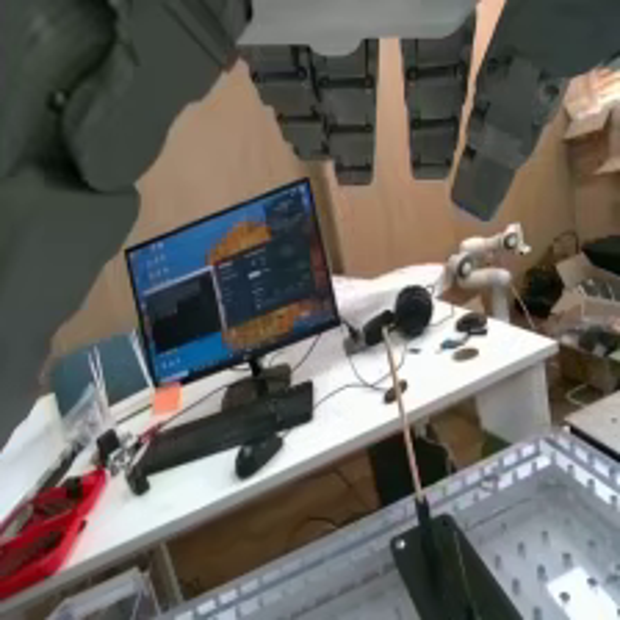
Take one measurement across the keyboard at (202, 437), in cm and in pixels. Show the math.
Actual size ≈ 44.1 cm
Opposite edges: (140, 458), (311, 401)
Size in the image = √((311 − 140)² + (458 − 401)²) = 180 px
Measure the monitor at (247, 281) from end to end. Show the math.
Actual size ≈ 53.8 cm
Opposite edges: (141, 323), (324, 251)
Size in the image = √((324 − 141)² + (323 − 251)²) = 197 px
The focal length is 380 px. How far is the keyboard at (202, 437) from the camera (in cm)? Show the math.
Depth = focal length × actual size ÷ size in the image = 380 × 44.1 ÷ 180 = 93.1 cm
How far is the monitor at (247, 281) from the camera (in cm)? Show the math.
Depth = focal length × actual size ÷ size in the image = 380 × 53.8 ÷ 197 = 103.8 cm
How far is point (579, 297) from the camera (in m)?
2.227
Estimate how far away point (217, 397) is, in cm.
115.8
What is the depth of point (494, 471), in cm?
43.8
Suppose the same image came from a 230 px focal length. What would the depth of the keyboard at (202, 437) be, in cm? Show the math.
Depth = focal length × actual size ÷ size in the image = 230 × 44.1 ÷ 180 = 56.4 cm
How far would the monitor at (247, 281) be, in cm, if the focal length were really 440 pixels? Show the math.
Depth = focal length × actual size ÷ size in the image = 440 × 53.8 ÷ 197 = 120.2 cm
